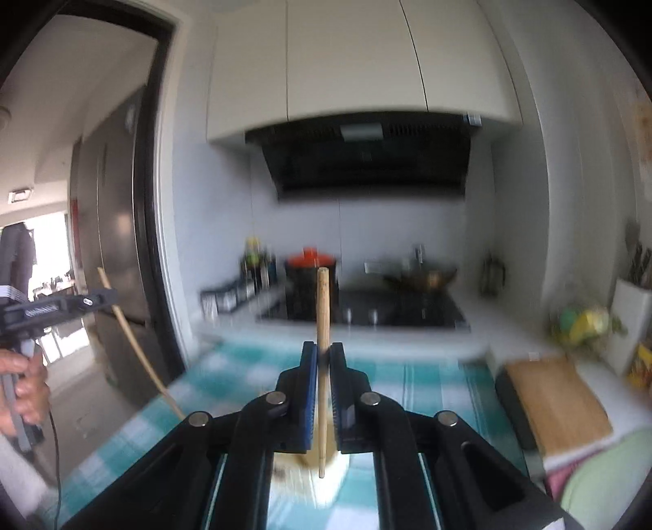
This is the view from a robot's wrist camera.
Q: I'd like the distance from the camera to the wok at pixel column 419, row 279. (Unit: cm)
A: 78.9
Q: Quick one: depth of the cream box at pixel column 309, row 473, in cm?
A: 25.1
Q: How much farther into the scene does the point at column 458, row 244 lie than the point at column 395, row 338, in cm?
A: 35.4
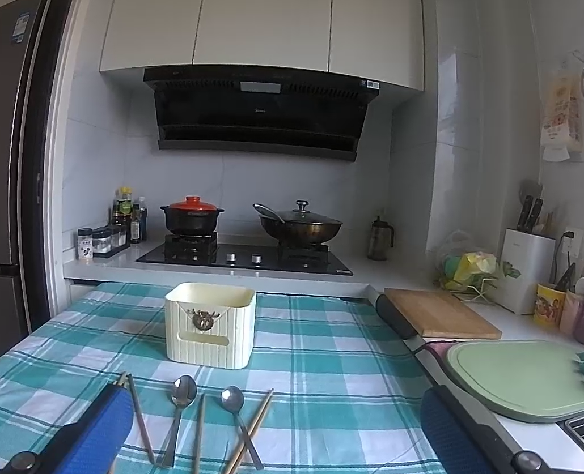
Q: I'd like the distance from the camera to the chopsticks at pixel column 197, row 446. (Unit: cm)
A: 38.2
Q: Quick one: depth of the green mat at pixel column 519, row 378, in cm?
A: 47.2
